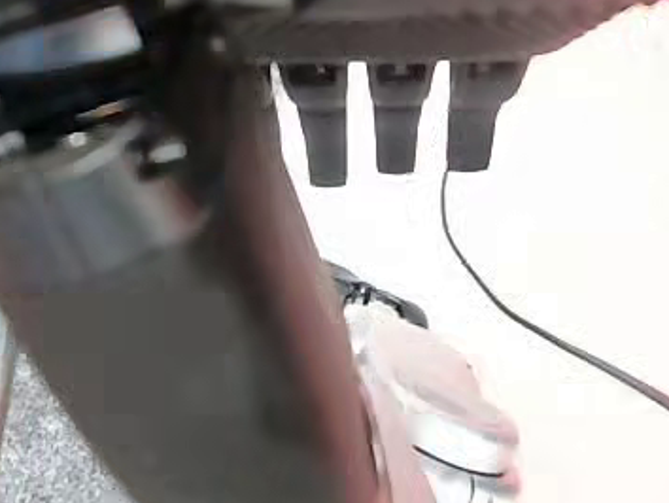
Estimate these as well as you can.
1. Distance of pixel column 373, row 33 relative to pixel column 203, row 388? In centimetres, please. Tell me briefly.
The real-world distance between pixel column 203, row 388 and pixel column 373, row 33 is approximately 4.5 cm.
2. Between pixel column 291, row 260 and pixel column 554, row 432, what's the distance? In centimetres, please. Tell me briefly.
distance from pixel column 291, row 260 to pixel column 554, row 432 is roughly 69.1 cm
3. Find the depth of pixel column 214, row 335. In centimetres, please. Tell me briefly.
From the viewpoint of this photo, pixel column 214, row 335 is 6.4 cm away.
